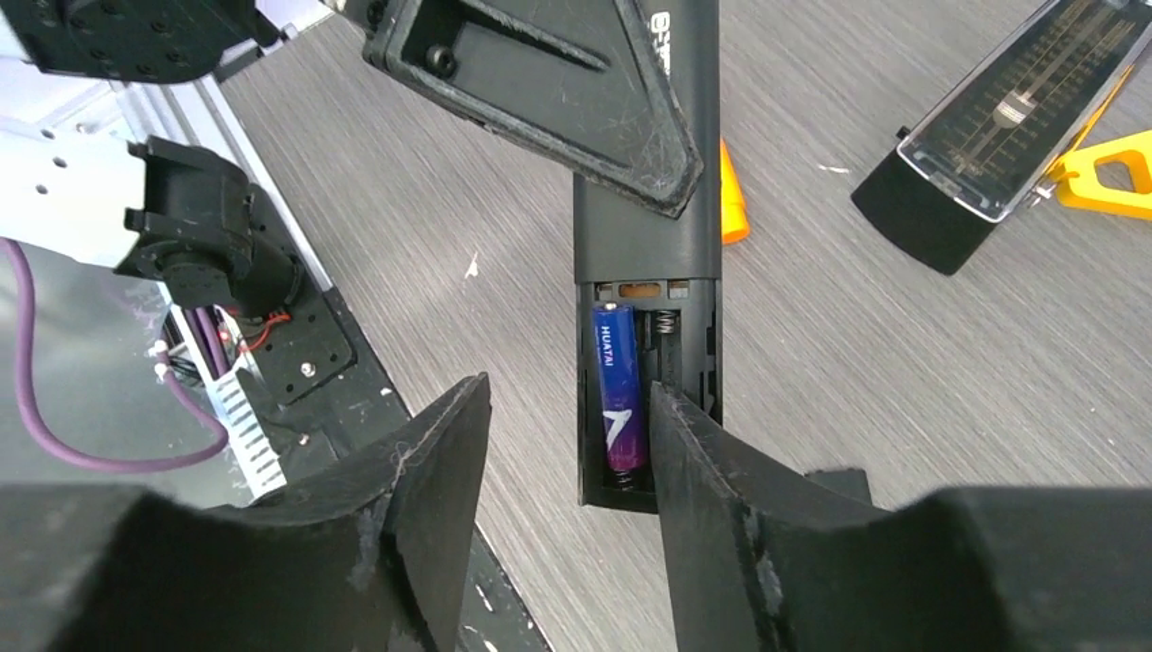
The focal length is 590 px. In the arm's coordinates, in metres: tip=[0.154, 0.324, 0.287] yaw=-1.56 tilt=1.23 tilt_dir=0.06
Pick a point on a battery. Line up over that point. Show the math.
Battery: pixel (618, 394)
Going straight down, the gripper lands at: (571, 400)
Offset right in the picture ≈ 0.013 m
Offset up in the picture ≈ -0.001 m
Picture right, in the arm's axes = (cos(yaw), sin(yaw)) = (cos(-1.56), sin(-1.56)) = (0.011, -1.000)
Picture up, in the arm's axes = (-sin(yaw), cos(yaw)) = (1.000, 0.011)
Move = offset right * picture right + offset up * picture up = 0.013 * (0.011, -1.000) + (-0.001) * (1.000, 0.011) = (-0.001, -0.013) m
Target = tip + move = (0.154, 0.324) + (-0.001, -0.013) = (0.153, 0.311) m
Length of the move = sqrt((-0.001)^2 + (-0.013)^2) = 0.013 m
Lined up before moving (within 0.02 m)? 0.013 < 0.02, so yes
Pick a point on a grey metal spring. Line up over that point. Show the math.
Grey metal spring: pixel (664, 326)
Going straight down, the gripper lands at: (571, 400)
Offset right in the picture ≈ 0.025 m
Offset up in the picture ≈ 0.016 m
Picture right, in the arm's axes = (cos(yaw), sin(yaw)) = (cos(-1.56), sin(-1.56)) = (0.011, -1.000)
Picture up, in the arm's axes = (-sin(yaw), cos(yaw)) = (1.000, 0.011)
Move = offset right * picture right + offset up * picture up = 0.025 * (0.011, -1.000) + 0.016 * (1.000, 0.011) = (0.016, -0.025) m
Target = tip + move = (0.154, 0.324) + (0.016, -0.025) = (0.170, 0.299) m
Length of the move = sqrt(0.016^2 + (-0.025)^2) = 0.030 m
Lined up before moving (within 0.02 m)? 0.030 >= 0.02, so no
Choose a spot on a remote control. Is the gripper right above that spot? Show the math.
Remote control: pixel (645, 251)
Going straight down, the gripper lands at: (571, 400)
Offset right in the picture ≈ 0.021 m
Offset up in the picture ≈ 0.033 m
Picture right, in the arm's axes = (cos(yaw), sin(yaw)) = (cos(-1.56), sin(-1.56)) = (0.011, -1.000)
Picture up, in the arm's axes = (-sin(yaw), cos(yaw)) = (1.000, 0.011)
Move = offset right * picture right + offset up * picture up = 0.021 * (0.011, -1.000) + 0.033 * (1.000, 0.011) = (0.033, -0.021) m
Target = tip + move = (0.154, 0.324) + (0.033, -0.021) = (0.187, 0.303) m
Length of the move = sqrt(0.033^2 + (-0.021)^2) = 0.039 m
Lined up (within 0.02 m)? 0.039 >= 0.02, so no
